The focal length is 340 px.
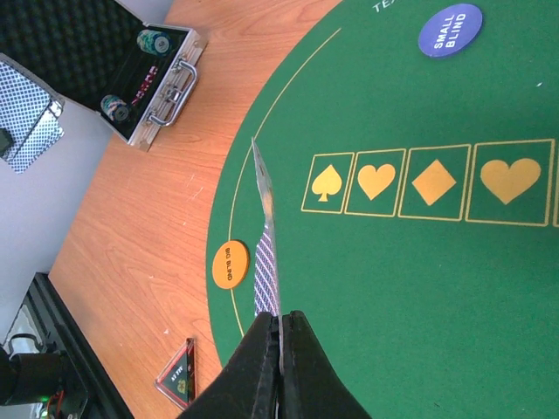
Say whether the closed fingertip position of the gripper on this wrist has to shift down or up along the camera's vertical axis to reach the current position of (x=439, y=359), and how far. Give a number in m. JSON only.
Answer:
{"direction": "down", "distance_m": 0.060}

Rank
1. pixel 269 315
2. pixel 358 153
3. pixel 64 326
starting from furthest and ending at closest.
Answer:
pixel 64 326, pixel 358 153, pixel 269 315

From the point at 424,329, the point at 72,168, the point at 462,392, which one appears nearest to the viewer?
the point at 462,392

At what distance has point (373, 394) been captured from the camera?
0.223 metres

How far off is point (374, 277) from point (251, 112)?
0.248 m

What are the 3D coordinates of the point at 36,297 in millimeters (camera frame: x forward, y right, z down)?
(660, -474, 175)

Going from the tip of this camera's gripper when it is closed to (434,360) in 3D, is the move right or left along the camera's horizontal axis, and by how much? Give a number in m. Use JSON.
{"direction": "right", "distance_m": 0.094}

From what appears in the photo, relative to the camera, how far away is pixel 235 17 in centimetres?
51.1

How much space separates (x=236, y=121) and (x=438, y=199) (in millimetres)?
268

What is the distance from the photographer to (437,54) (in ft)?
0.880

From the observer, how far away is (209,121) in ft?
1.523

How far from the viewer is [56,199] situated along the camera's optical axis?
2.296 ft

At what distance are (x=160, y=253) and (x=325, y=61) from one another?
0.303 metres

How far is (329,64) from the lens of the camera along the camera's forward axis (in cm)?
34.7

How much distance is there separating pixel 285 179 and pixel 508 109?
188 millimetres

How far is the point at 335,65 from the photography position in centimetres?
34.2

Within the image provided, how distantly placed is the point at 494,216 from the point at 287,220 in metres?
0.165

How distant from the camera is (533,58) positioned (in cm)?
22.6

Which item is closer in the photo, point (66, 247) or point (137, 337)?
point (137, 337)

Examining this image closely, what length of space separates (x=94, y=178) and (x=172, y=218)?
322 mm

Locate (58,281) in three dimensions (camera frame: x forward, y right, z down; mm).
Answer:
(625, -408, 136)

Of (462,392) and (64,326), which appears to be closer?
(462,392)

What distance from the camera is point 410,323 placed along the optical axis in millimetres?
223

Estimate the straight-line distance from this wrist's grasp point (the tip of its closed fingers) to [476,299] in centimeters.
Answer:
16.1

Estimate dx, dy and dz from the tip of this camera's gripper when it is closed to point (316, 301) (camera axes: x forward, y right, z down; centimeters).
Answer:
(17.6, 2.8, 4.2)

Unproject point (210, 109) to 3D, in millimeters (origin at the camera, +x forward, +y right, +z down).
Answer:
(473, -96, -136)

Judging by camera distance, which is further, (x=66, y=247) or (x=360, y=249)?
(x=66, y=247)
